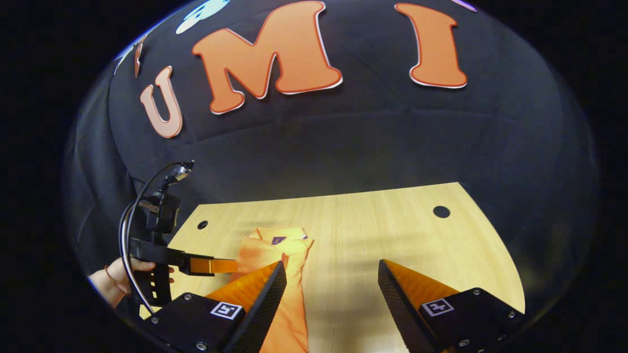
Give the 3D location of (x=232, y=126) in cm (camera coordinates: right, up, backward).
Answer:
(-23.4, 16.7, -46.9)

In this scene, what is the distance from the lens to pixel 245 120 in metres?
0.46

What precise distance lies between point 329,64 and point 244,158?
1.302 feet

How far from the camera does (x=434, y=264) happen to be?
28.2 centimetres

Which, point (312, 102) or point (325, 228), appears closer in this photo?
point (312, 102)

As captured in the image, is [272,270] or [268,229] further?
[268,229]

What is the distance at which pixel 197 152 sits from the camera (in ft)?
1.81

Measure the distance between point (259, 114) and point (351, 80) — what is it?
246 millimetres

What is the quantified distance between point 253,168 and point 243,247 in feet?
0.93

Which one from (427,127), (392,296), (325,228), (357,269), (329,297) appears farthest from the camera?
(325,228)

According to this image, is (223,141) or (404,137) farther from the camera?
(223,141)

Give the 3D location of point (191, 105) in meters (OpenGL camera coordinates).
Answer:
(-0.378, 0.254, -0.426)

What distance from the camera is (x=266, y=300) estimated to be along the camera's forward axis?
0.09m

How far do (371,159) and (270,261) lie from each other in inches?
16.11

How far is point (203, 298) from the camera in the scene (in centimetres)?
6.5

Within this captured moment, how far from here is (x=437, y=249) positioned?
31.6 cm

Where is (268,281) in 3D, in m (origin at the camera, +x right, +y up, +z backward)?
(-0.035, -0.084, -0.108)

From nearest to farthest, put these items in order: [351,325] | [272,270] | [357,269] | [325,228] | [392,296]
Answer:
1. [392,296]
2. [272,270]
3. [351,325]
4. [357,269]
5. [325,228]

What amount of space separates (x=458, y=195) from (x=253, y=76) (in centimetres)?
70.3

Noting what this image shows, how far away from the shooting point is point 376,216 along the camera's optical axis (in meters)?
0.48

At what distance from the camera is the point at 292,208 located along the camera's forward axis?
60.0 centimetres

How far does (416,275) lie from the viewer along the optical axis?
9.8cm

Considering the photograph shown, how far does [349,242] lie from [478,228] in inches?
14.24
